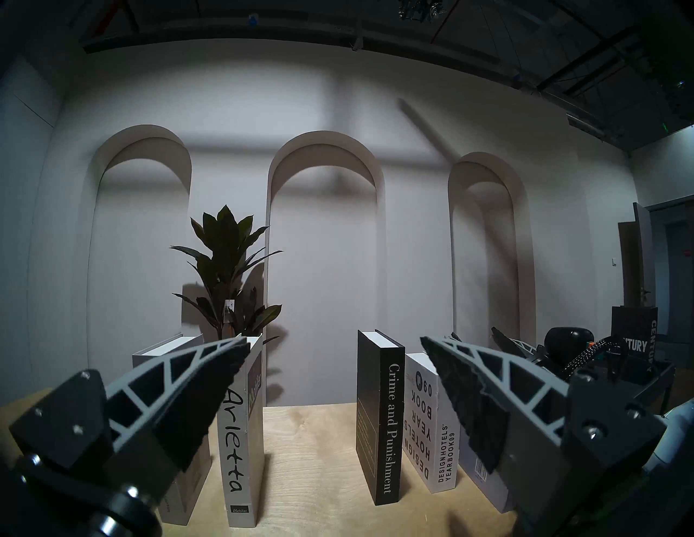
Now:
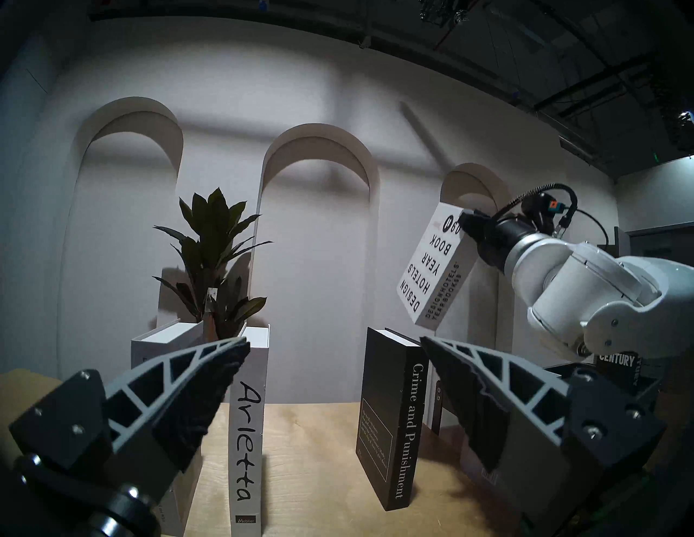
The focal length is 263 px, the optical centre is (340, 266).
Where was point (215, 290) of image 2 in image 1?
[232, 302]
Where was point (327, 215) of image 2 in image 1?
[335, 219]
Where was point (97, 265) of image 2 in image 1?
[121, 286]
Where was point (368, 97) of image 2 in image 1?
[365, 98]
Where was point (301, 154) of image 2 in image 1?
[305, 163]
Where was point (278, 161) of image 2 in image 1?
[283, 172]
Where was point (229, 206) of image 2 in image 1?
[237, 221]
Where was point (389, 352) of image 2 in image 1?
[371, 354]
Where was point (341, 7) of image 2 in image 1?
[333, 11]
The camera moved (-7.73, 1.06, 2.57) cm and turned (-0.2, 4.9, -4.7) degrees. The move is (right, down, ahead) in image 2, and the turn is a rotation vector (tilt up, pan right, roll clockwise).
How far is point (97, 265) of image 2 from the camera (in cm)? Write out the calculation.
In image 1: (121, 286)
Lens distortion: too large to triangulate
Depth by eye ≈ 145.5 cm
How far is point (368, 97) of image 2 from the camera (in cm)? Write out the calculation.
In image 1: (365, 98)
Lens distortion: too large to triangulate
Depth by eye ≈ 183.8 cm
